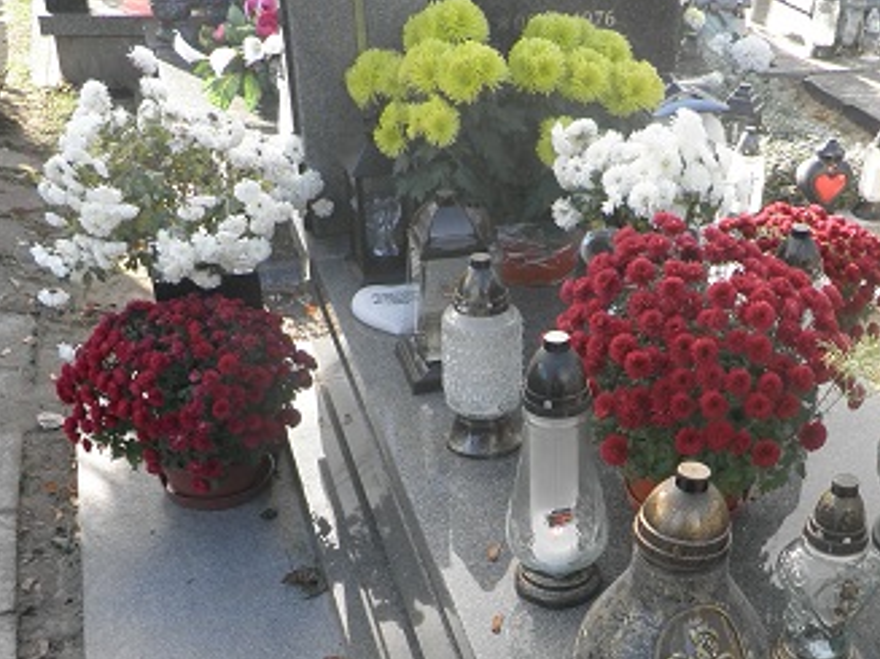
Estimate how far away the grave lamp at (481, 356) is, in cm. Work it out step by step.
Edge pixels: (483, 252), (481, 459)
Real size ≈ 30.4 cm
Size in pixels = √((483 - 481)² + (459 - 252)²) = 207 px
Focal length ≈ 1190 px
Depth = focal length × real size / size in pixels = 1190 × 30.4 / 207 = 174.8 cm
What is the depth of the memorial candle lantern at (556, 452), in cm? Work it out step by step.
Edge pixels: (558, 330), (556, 609)
Real size ≈ 34.0 cm
Size in pixels = √((558 - 556)² + (609 - 330)²) = 279 px
Depth = focal length × real size / size in pixels = 1190 × 34.0 / 279 = 145.0 cm
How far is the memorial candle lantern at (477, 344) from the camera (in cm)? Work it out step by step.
Edge pixels: (482, 252), (482, 459)
Real size ≈ 30.4 cm
Size in pixels = 459 - 252 = 207 px
Depth = focal length × real size / size in pixels = 1190 × 30.4 / 207 = 174.8 cm
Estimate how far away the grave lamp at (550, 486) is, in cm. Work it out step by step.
Edge pixels: (557, 331), (557, 608)
Real size ≈ 33.8 cm
Size in pixels = 608 - 331 = 277 px
Depth = focal length × real size / size in pixels = 1190 × 33.8 / 277 = 145.2 cm
